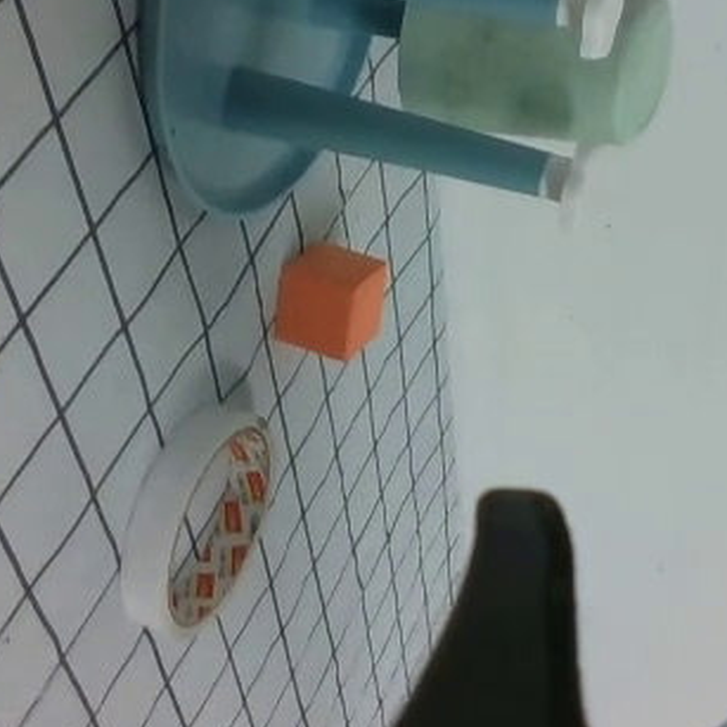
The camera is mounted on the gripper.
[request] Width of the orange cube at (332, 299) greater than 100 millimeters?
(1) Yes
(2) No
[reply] 2
